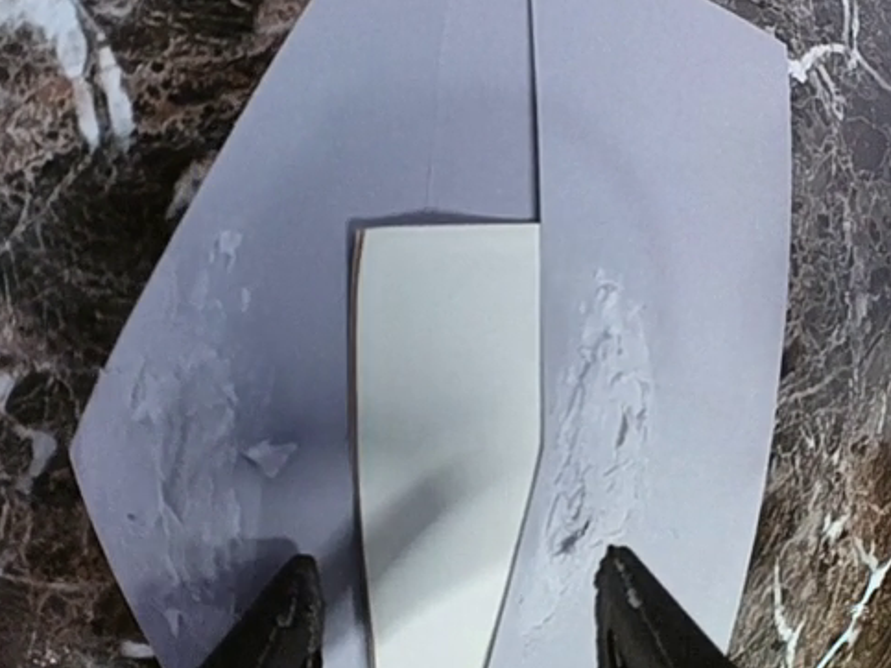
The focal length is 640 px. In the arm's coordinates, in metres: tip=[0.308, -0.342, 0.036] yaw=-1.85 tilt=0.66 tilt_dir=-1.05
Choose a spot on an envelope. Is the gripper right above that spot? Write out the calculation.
Envelope: at (482, 67)
Spot straight below the gripper: (417, 544)
Error right in the picture ~ 0.015 m
Error up in the picture ~ 0.089 m
Picture right, in the arm's axes = (cos(yaw), sin(yaw)) = (cos(-1.85), sin(-1.85)) = (-0.276, -0.961)
Picture up, in the arm's axes = (-sin(yaw), cos(yaw)) = (0.961, -0.276)
Move = error right * picture right + error up * picture up = 0.015 * (-0.276, -0.961) + 0.089 * (0.961, -0.276) = (0.081, -0.039) m
Target = tip + move = (0.308, -0.342) + (0.081, -0.039) = (0.389, -0.381) m
Length of the move = sqrt(0.081**2 + (-0.039)**2) = 0.090 m
Lined up (within 0.02 m)? 0.090 >= 0.02, so no
